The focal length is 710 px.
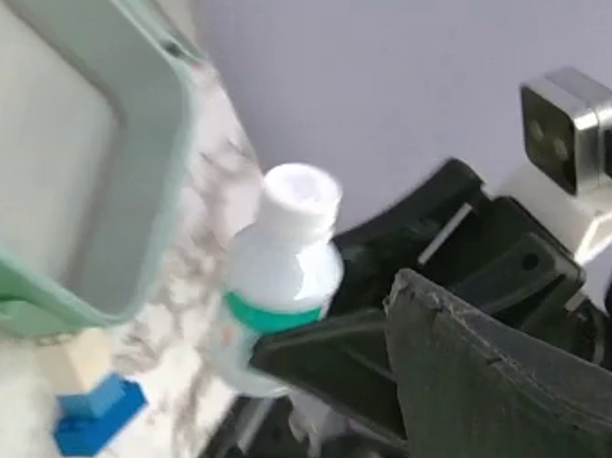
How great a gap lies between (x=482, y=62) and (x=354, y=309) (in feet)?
1.410

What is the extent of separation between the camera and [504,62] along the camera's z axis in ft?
2.251

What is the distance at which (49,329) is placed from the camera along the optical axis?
0.436 m

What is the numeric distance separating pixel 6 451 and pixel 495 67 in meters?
0.538

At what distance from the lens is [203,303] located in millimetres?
642

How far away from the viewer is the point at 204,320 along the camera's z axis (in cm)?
64.1

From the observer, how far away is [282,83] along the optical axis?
770 millimetres

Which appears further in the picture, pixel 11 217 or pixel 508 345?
pixel 11 217

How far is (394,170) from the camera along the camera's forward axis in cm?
77.9

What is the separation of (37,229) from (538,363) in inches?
17.49

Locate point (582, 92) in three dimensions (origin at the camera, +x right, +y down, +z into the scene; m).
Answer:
(0.109, -0.055, 0.295)

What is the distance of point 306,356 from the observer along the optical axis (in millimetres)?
282

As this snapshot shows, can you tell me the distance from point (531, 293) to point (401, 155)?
0.505m

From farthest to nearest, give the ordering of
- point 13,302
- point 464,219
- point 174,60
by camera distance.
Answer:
point 174,60
point 13,302
point 464,219

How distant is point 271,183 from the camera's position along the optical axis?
0.854 feet

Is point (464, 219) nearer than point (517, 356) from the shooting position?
No

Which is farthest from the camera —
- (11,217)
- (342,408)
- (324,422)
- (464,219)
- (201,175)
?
(324,422)

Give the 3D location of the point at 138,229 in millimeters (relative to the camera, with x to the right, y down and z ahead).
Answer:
(-118, 1, 487)

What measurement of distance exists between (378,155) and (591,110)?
49.6 centimetres

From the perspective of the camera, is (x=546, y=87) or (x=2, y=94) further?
(x=2, y=94)

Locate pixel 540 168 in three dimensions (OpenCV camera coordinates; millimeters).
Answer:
(100, -26, 318)

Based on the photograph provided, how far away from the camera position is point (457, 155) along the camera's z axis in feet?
2.451

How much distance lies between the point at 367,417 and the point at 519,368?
0.697 feet
